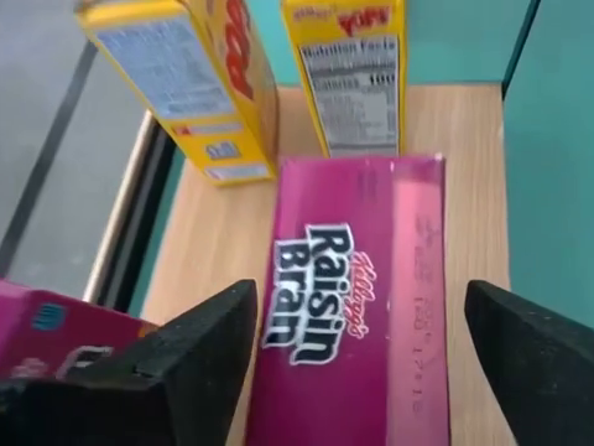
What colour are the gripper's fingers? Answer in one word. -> Black
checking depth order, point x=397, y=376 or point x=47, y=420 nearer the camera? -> point x=47, y=420
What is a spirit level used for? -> Checking whether a surface is level
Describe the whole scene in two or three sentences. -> A dark gripper reaches toward a purple-pink Kellogg's Raisin Bran box on a light wooden surface. Two yellow boxes are at the top of the view, and part of another purple-pink box shows at the left edge. There are teal areas around the wood and a grey area at the upper left.
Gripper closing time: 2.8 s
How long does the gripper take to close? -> The gripper takes 2.8 s to close.
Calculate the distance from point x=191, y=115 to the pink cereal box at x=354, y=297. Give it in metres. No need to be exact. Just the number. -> 0.14
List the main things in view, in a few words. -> Cereal boxes, wooden surface, gripper fingers
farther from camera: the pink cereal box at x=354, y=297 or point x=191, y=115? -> point x=191, y=115
